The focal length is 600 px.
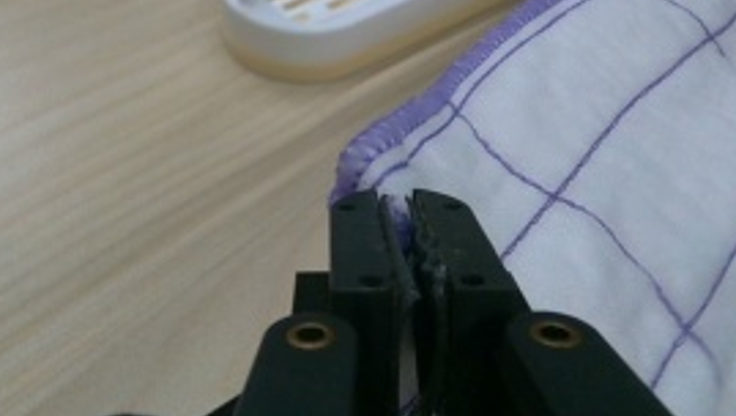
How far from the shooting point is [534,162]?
6.15 inches

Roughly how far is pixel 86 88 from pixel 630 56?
0.188 meters

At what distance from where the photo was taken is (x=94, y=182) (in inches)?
7.49

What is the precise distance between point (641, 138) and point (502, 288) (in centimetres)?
12.2

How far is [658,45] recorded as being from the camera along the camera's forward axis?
0.187 m

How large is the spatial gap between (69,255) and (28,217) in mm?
21

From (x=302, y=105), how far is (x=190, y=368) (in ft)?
0.349

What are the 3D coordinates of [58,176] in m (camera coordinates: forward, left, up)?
(0.190, 0.101, 0.010)

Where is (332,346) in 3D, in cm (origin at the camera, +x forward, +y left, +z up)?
(6.9, 0.4, -1.6)

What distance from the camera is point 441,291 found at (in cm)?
8.2

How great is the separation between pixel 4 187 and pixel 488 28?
200 mm

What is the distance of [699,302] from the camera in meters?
0.170

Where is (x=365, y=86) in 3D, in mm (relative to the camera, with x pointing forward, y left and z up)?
(232, 1, 48)

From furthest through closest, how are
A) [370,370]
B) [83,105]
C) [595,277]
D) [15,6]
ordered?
[15,6] > [83,105] > [595,277] > [370,370]

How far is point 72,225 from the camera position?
0.179 metres

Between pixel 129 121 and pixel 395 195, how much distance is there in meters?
0.129

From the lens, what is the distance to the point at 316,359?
6.6 centimetres

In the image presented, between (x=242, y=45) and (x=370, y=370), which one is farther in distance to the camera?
(x=242, y=45)

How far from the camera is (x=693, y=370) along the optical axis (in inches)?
6.35

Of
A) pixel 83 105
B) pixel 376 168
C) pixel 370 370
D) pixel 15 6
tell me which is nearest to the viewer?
pixel 370 370

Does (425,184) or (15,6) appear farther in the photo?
(15,6)

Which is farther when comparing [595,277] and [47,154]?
[47,154]

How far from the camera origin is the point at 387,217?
4.06 inches
